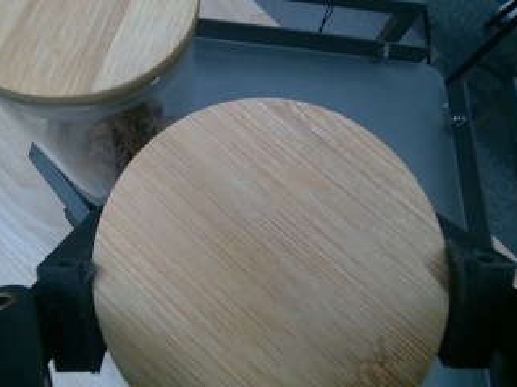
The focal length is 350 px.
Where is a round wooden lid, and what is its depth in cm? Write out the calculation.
Location: (270, 284)
Endpoints: (96, 242), (443, 242)
Size in the image = 443 - 96 = 347 px
Real size ~ 7.2 cm
Distance from the camera = focal length * real size / size in the image = 350 * 7.2 / 347 = 7.3 cm
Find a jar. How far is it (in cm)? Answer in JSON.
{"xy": [83, 63], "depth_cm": 8.4}
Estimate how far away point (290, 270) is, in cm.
7.1
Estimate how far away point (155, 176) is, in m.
0.074
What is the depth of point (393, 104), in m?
0.276
